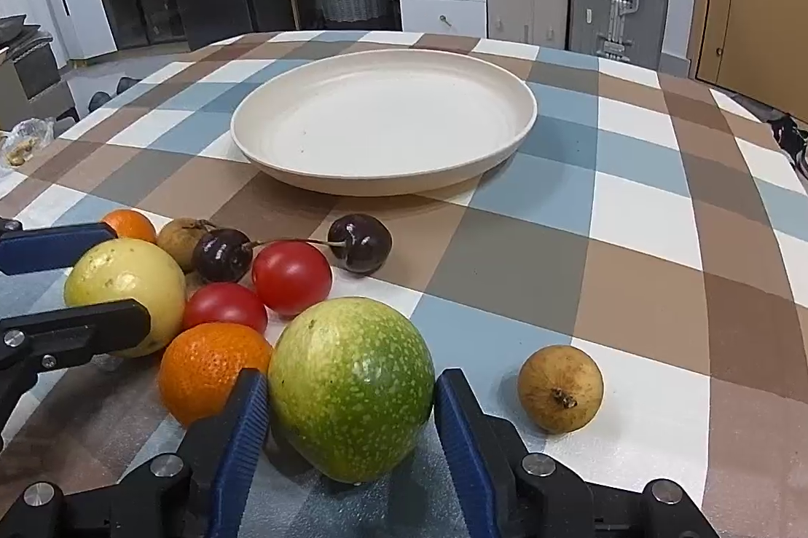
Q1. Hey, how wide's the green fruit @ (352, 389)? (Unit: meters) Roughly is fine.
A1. Around 0.05 meters.

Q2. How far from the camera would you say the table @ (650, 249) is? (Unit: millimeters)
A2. Around 202 millimeters.

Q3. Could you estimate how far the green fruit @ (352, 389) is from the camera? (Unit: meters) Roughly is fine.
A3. Around 0.11 meters.

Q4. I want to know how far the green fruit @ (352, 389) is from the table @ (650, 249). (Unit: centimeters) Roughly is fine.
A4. Around 19 centimeters.

